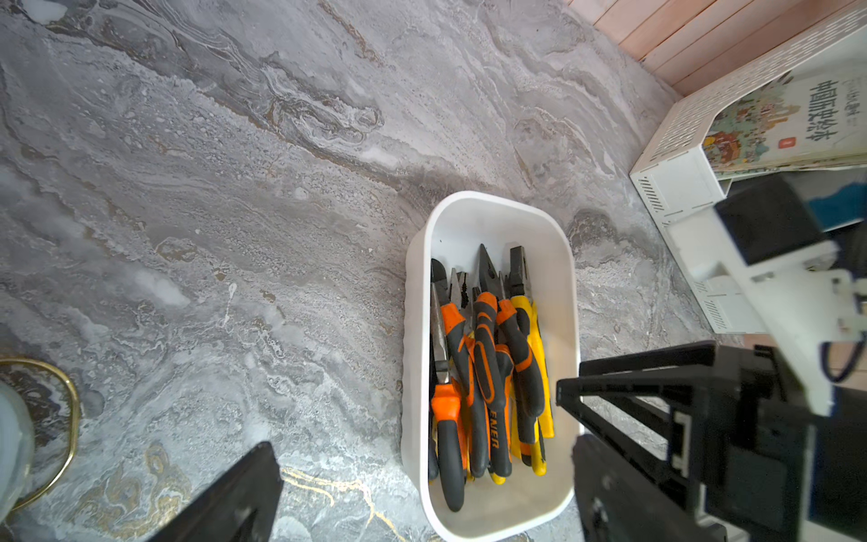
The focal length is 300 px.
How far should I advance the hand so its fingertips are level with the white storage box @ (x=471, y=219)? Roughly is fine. Roughly 202 mm
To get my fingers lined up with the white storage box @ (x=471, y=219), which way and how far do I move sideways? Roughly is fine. Right: 41 mm
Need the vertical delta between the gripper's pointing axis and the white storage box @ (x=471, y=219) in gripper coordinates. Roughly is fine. Up: 8 mm
